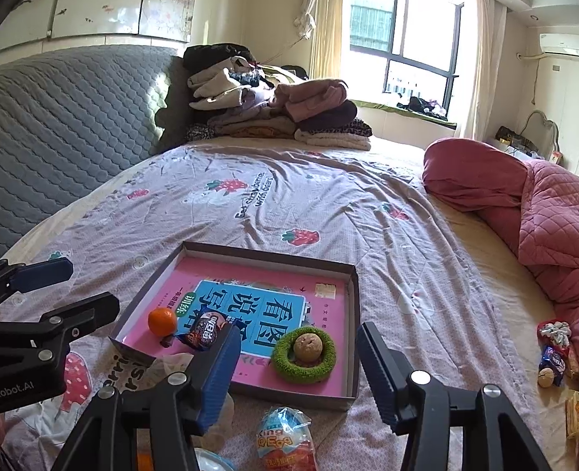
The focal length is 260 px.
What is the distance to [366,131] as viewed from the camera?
121.2 cm

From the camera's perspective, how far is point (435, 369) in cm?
25.5

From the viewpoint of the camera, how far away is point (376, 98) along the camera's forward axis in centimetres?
258.0

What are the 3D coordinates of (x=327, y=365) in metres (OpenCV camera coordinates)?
(0.041, 0.140, 0.249)

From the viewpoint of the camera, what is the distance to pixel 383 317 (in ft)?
1.114

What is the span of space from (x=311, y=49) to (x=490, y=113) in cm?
204.9

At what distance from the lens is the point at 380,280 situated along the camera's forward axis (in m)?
0.410

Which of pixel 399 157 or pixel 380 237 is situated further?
pixel 399 157

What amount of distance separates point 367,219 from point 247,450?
51.5 cm

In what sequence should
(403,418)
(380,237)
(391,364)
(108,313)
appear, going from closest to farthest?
1. (403,418)
2. (391,364)
3. (108,313)
4. (380,237)

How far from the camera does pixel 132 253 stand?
428 mm

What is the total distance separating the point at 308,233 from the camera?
1.707 feet

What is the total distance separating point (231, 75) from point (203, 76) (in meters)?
0.169

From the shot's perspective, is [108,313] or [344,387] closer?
[108,313]

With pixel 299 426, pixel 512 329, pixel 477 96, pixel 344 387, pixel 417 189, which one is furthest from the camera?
pixel 477 96

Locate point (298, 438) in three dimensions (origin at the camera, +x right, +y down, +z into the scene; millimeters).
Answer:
(5, 164, 161)

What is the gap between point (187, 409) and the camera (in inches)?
2.49

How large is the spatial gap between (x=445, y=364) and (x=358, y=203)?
0.448 meters

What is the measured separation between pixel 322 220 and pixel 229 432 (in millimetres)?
454

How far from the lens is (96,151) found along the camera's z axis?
712mm

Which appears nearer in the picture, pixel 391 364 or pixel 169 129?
pixel 391 364

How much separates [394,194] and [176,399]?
744 millimetres

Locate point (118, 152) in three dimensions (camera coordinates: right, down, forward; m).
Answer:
(-0.691, -0.355, 0.831)
